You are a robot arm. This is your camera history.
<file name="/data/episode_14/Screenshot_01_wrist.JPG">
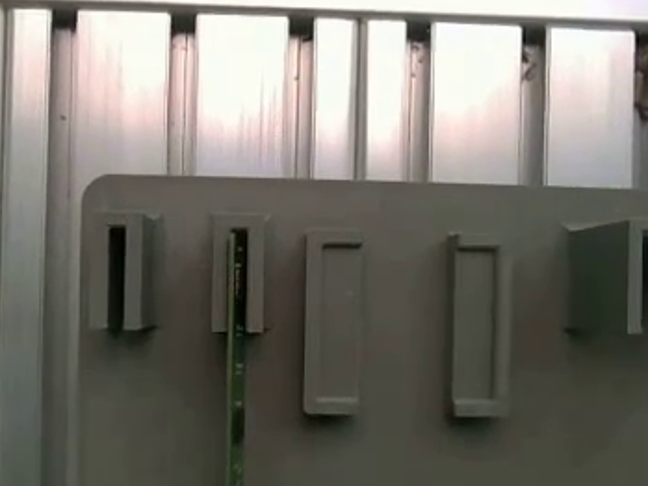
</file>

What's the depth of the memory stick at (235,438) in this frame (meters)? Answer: About 0.223m
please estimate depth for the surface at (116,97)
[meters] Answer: About 0.247m
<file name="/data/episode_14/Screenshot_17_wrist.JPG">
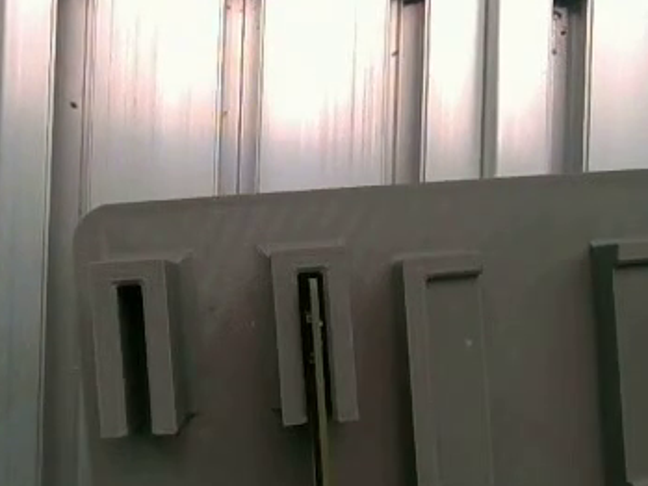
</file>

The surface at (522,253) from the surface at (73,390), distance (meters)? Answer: About 0.110m
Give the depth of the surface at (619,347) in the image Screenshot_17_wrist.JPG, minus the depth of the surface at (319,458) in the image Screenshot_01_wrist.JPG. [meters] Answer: -0.069m
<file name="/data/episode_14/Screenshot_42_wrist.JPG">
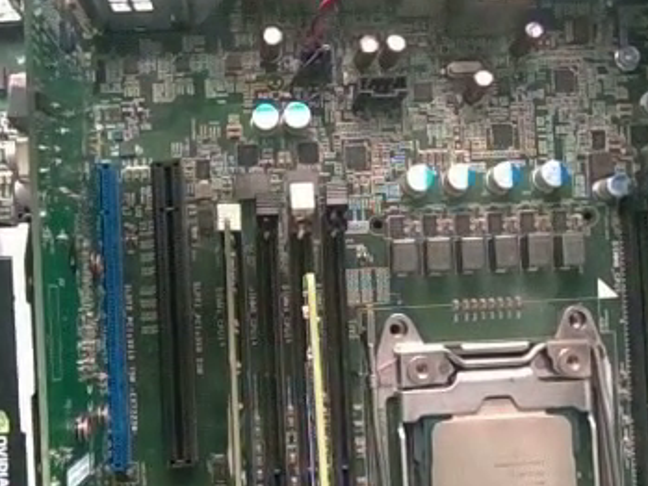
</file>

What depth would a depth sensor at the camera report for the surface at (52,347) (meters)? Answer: About 0.154m
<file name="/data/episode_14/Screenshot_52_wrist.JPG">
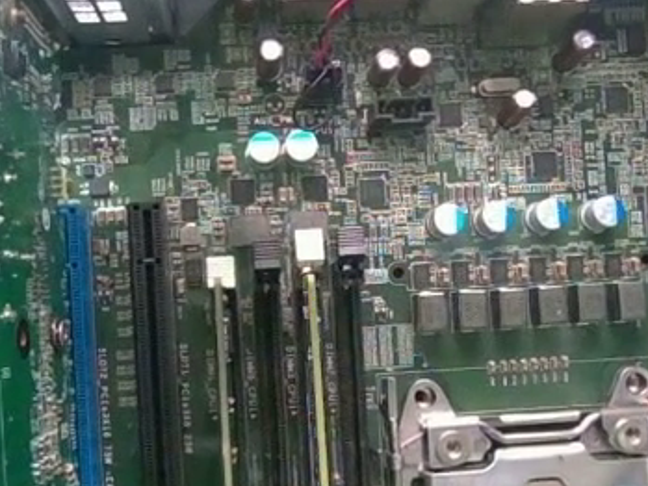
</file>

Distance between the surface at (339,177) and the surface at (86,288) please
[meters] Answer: About 0.070m
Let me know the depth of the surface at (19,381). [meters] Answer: About 0.133m
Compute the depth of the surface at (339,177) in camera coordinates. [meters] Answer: About 0.193m
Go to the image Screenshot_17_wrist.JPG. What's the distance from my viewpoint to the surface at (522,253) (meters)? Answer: About 0.172m
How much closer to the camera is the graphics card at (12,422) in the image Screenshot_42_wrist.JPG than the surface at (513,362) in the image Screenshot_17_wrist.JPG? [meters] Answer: 0.023m
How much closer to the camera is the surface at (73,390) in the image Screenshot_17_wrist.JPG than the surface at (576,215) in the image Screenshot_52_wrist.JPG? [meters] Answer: 0.029m
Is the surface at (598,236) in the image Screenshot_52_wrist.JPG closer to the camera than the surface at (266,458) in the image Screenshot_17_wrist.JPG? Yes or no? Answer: No
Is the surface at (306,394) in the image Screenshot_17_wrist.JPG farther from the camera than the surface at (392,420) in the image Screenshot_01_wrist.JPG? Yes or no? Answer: No
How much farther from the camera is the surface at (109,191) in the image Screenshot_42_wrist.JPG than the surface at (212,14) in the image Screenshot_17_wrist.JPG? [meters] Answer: 0.037m
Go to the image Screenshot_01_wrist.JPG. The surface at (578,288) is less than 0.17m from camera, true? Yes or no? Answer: No
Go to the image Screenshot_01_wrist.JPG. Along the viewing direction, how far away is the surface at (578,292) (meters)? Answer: About 0.240m
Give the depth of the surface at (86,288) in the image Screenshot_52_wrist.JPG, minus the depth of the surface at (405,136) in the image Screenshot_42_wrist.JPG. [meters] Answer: -0.053m
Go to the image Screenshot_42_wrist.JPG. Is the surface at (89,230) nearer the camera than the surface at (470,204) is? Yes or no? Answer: Yes
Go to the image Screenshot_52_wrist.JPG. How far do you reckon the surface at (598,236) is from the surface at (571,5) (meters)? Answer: About 0.060m
